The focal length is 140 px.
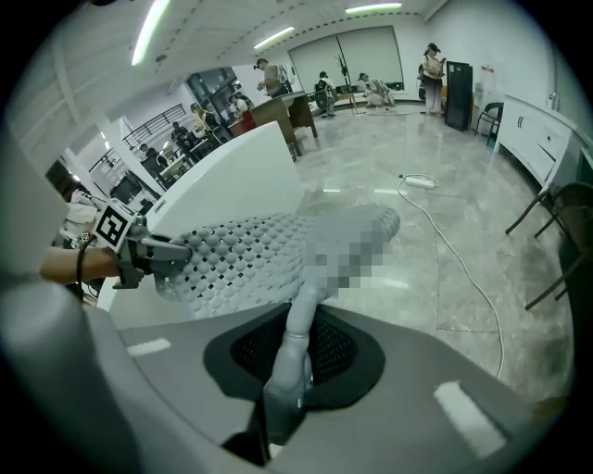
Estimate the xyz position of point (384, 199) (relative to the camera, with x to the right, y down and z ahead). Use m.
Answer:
(0.539, -0.217, 0.807)

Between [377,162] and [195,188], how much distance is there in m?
1.34

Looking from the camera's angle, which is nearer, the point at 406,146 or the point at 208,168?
the point at 208,168

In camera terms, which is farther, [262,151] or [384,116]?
[384,116]

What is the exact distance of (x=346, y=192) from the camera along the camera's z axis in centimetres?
96.3

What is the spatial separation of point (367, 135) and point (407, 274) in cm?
185.7

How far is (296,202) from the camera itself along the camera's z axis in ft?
3.33

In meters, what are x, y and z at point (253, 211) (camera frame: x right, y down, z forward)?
(-0.231, -0.107, 0.662)

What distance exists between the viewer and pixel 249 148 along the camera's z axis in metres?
0.57

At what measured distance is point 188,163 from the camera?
2521mm

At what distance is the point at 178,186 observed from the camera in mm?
689

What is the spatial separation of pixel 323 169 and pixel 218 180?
3.413 feet

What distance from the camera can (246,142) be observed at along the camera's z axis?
1.799 feet

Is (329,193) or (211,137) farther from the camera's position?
(211,137)

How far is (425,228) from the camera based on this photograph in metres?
0.59

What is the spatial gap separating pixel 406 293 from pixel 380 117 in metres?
3.19

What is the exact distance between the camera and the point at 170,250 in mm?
202

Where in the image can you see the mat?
(242,250)
